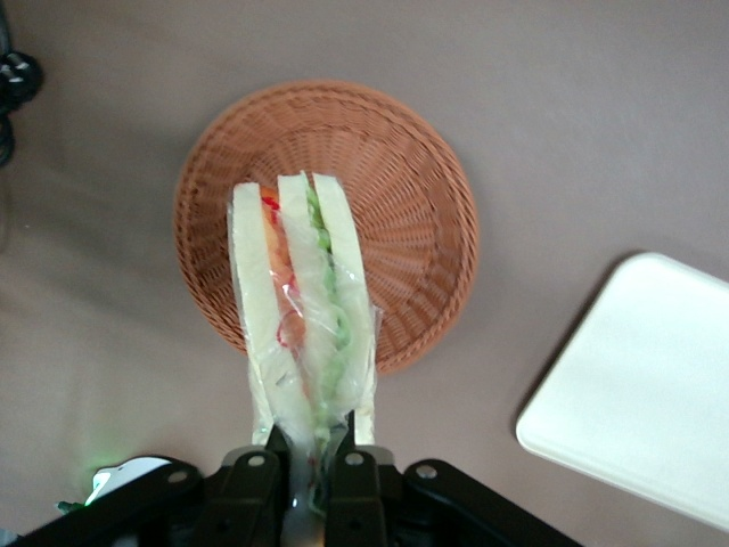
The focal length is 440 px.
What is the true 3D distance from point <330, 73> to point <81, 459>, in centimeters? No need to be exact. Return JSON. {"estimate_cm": 61}
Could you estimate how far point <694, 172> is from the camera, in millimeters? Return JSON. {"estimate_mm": 416}
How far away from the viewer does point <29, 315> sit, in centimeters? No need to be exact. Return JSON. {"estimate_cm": 54}
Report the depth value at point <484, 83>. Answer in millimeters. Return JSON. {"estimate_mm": 407}
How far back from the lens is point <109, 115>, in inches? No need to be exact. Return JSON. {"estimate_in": 18}
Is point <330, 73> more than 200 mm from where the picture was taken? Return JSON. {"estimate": true}
